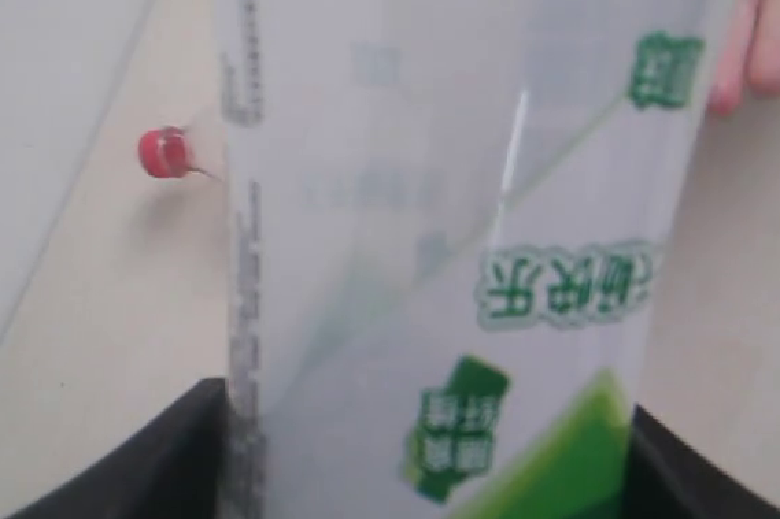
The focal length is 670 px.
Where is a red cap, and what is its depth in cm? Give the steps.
Position in the image: (162, 149)
Edge pixels: (139, 152), (189, 152)
Apparent span = 189 - 139 = 50 px
Actual span ≈ 2.9 cm
Depth = focal length · actual span / apparent span = 670 · 2.9 / 50 = 38.9 cm
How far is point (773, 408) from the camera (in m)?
0.313
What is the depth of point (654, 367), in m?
0.333
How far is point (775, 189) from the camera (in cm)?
32.4
